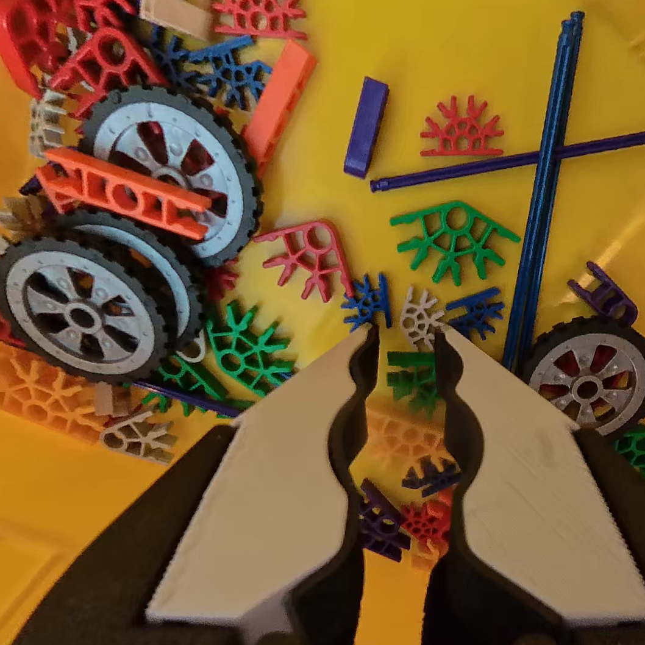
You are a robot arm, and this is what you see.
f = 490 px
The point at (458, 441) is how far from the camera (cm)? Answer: 10.0 centimeters
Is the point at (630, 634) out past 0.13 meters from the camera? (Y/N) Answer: N
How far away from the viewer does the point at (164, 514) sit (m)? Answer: 0.080 meters
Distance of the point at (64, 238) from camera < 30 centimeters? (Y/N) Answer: Y
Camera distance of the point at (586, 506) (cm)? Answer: 6.9 centimeters
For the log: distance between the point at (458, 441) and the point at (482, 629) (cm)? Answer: 4.0 centimeters
